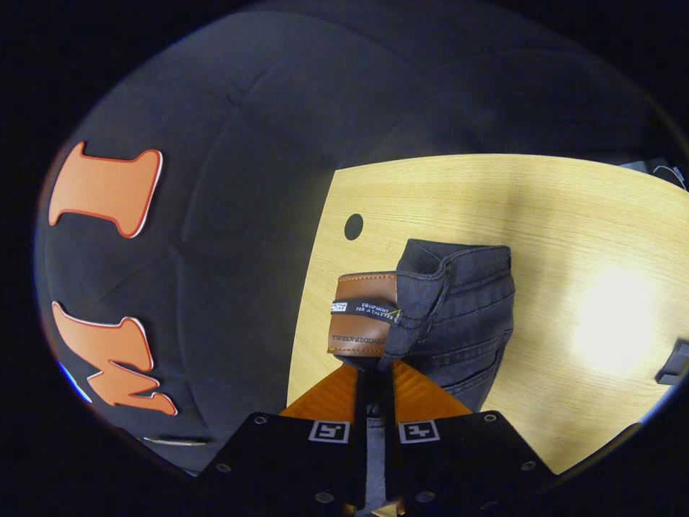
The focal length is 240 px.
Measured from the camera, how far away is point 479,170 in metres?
0.259

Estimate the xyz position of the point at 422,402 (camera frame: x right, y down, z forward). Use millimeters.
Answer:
(33, 74, 80)

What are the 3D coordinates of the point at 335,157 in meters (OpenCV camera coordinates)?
(-0.030, -0.298, 0.548)

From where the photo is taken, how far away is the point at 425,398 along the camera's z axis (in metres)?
0.083

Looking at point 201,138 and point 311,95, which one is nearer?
point 201,138

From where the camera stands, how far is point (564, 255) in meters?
0.159

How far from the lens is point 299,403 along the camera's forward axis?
0.084 metres

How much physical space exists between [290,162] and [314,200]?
126 mm

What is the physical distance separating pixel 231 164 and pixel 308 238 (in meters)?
0.275

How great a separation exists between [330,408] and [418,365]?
10.2 centimetres

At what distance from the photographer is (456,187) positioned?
0.287 m

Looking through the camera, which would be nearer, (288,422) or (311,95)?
(288,422)

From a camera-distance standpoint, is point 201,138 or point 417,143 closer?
point 201,138

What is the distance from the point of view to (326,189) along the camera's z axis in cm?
56.7

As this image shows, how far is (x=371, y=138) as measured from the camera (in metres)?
0.531

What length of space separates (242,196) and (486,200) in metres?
0.430

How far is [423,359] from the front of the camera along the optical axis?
15.8 centimetres
